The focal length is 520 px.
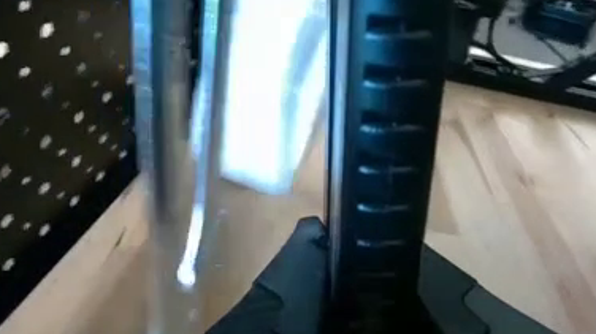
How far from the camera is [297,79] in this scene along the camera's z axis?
0.15 metres

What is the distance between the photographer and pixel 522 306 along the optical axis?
317 mm

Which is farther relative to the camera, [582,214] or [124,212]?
[582,214]

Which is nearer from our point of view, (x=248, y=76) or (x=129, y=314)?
(x=248, y=76)

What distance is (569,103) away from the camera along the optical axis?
65.1cm

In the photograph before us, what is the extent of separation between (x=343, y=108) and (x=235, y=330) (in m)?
0.03

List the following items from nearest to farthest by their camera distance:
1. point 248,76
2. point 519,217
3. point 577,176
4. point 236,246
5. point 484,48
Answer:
1. point 248,76
2. point 236,246
3. point 519,217
4. point 577,176
5. point 484,48

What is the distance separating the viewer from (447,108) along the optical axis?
22.69 inches

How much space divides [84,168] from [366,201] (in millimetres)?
232

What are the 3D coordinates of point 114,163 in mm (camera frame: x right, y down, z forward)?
(-105, -2, 299)

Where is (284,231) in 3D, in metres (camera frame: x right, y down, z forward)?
(-0.008, 0.043, 0.339)

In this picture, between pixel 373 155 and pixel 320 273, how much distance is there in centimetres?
2.6

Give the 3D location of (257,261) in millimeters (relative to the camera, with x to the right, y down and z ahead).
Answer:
(-24, 57, 309)

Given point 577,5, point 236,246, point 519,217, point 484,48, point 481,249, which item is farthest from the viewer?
point 484,48

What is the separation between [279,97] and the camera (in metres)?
0.15

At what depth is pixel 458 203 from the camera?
0.41 meters

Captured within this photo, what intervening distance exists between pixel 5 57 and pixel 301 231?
136 millimetres

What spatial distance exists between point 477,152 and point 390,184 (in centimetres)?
46.1

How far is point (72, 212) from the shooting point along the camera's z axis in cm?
26.5

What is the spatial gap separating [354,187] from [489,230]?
34.9cm

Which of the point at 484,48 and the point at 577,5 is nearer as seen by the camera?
the point at 577,5

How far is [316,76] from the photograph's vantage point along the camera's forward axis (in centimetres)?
15.1

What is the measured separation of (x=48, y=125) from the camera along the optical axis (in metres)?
0.22
